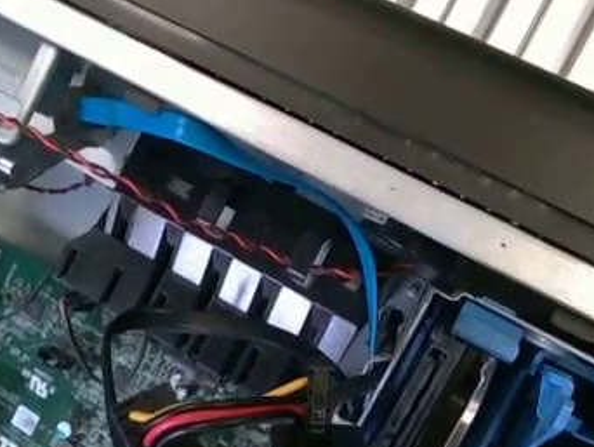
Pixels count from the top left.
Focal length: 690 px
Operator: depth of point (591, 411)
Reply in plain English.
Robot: Point (591, 411) lies at roughly 205 mm from the camera.
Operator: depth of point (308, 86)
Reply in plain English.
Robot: Point (308, 86) lies at roughly 169 mm from the camera.
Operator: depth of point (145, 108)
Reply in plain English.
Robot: Point (145, 108) lies at roughly 186 mm from the camera.
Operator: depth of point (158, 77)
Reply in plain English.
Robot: Point (158, 77) lies at roughly 179 mm from the camera.
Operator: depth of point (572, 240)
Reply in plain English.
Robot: Point (572, 240) lies at roughly 158 mm from the camera.
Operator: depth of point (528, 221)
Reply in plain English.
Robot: Point (528, 221) lies at roughly 160 mm from the camera.
